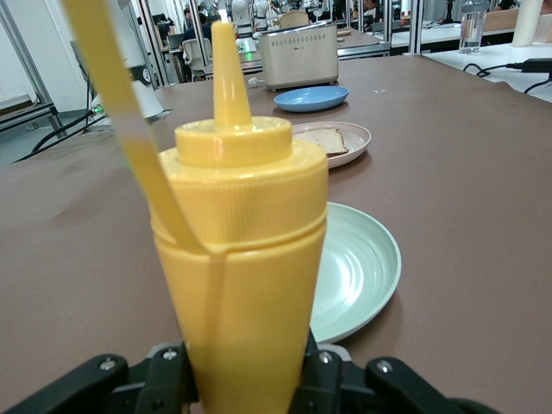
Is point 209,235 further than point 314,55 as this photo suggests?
No

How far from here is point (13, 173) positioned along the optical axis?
2.348 ft

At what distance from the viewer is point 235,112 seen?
0.081 meters

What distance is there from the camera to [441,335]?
23.7cm

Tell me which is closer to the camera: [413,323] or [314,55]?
[413,323]

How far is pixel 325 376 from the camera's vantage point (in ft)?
0.345

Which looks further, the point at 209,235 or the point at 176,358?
the point at 176,358

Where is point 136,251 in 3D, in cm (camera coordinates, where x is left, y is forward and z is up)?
(16.4, 38.6, -5.0)

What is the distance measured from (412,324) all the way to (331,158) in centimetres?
29.0

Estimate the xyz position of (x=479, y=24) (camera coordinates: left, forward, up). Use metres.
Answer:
(-0.794, 1.306, 0.727)

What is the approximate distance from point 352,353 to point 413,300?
72mm

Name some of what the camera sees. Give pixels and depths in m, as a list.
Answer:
- bottle (237, 258): 0.076 m

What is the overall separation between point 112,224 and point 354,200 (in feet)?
1.067

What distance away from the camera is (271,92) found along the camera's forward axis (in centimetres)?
110.6

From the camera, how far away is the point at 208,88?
1.369m

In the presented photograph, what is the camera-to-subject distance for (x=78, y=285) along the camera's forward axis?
1.134ft

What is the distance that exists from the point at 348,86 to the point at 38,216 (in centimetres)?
87.7

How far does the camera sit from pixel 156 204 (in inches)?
2.72
